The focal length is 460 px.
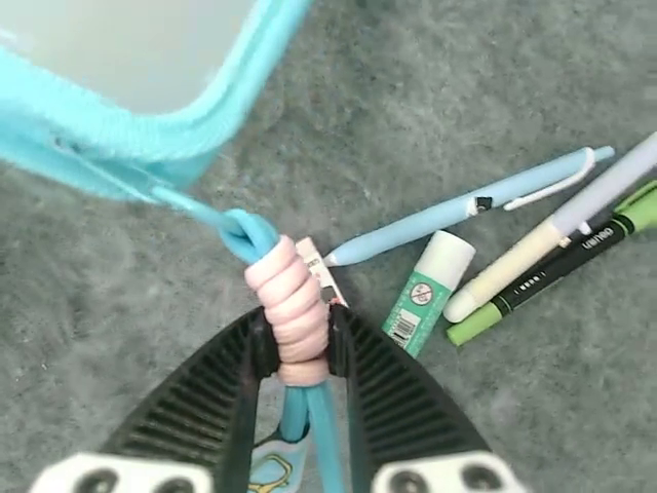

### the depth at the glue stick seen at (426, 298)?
Approx. 20.8cm

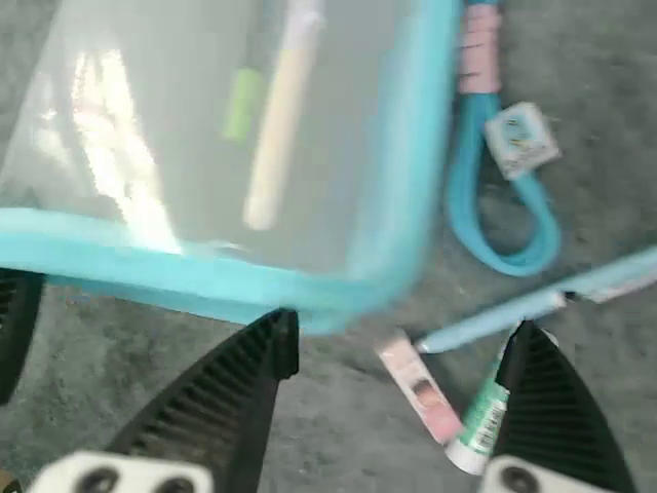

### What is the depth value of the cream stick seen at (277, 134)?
Approx. 23.0cm

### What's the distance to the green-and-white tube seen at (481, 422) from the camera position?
Approx. 23.8cm

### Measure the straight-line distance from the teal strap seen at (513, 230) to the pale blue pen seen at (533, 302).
Approx. 3.8cm

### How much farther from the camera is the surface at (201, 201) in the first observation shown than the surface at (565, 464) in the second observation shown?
14.2cm

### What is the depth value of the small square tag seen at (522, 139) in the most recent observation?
Approx. 23.7cm

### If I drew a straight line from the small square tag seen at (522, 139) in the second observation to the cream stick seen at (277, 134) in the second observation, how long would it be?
Approx. 12.4cm

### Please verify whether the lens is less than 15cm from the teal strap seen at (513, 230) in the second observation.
Nope

